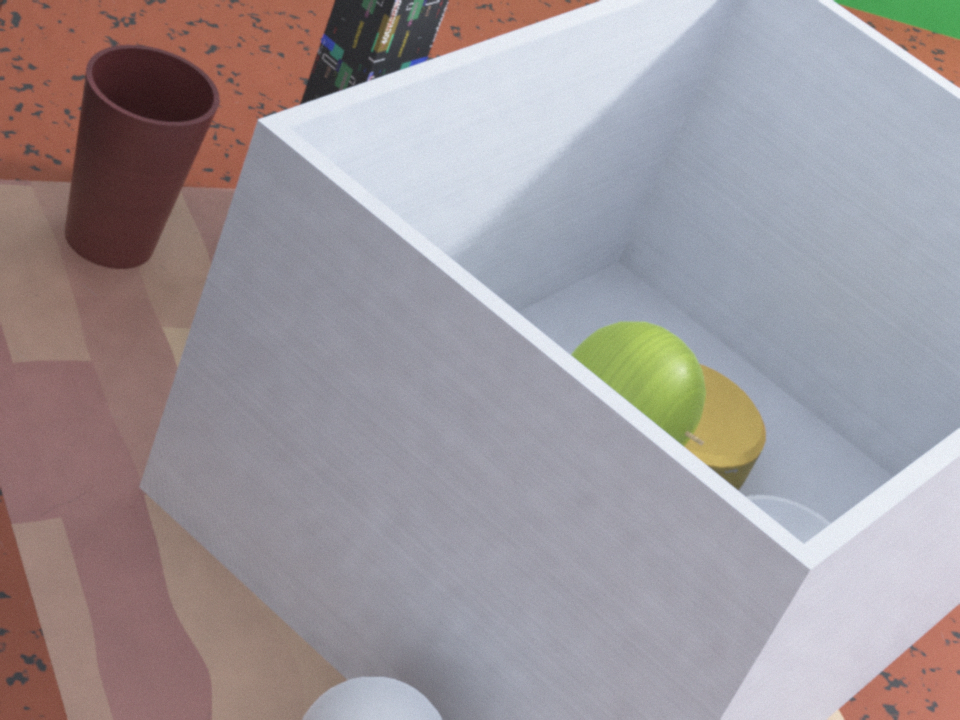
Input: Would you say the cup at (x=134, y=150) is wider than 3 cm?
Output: Yes
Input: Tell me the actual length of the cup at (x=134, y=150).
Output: I make the cup at (x=134, y=150) about 11.8 cm.
